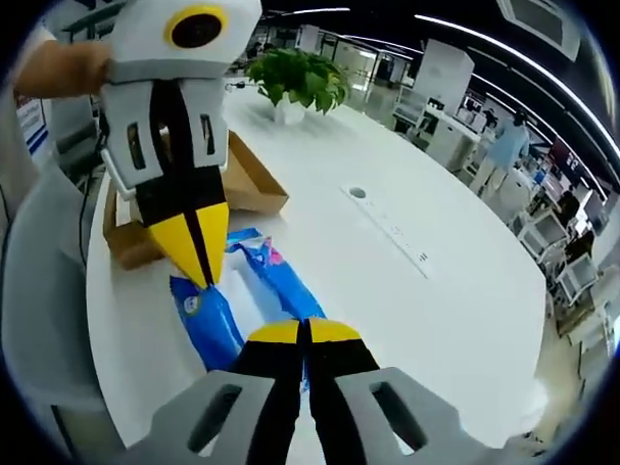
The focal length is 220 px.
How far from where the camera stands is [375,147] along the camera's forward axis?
2.349 feet

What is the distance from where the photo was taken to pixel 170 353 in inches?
7.84

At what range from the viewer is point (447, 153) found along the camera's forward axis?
92.76 inches

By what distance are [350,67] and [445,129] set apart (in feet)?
13.408

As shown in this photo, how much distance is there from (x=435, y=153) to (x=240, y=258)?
3.195 metres

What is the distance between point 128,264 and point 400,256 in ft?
1.565

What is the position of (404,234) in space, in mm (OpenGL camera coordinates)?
(202, -6, -428)

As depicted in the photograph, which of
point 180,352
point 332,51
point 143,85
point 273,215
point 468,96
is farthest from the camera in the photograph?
point 332,51

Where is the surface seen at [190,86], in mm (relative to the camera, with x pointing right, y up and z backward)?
(-70, 85, -90)

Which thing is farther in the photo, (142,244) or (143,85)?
(142,244)

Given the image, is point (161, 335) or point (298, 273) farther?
point (298, 273)

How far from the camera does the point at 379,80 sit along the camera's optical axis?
4.517 meters

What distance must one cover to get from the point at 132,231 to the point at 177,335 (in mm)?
151

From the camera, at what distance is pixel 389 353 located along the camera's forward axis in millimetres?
257

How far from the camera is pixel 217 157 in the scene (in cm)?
11.1

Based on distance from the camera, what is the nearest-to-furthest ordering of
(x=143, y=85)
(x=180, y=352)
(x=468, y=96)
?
(x=143, y=85)
(x=180, y=352)
(x=468, y=96)

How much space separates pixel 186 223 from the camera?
0.344ft

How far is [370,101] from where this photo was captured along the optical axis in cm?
413.8

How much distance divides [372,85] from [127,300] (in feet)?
19.587

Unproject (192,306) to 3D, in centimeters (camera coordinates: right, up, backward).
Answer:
(-6.7, -4.3, -10.6)

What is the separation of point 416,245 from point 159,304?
1.547 feet

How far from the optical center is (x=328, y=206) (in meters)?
0.438

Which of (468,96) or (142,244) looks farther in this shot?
(468,96)
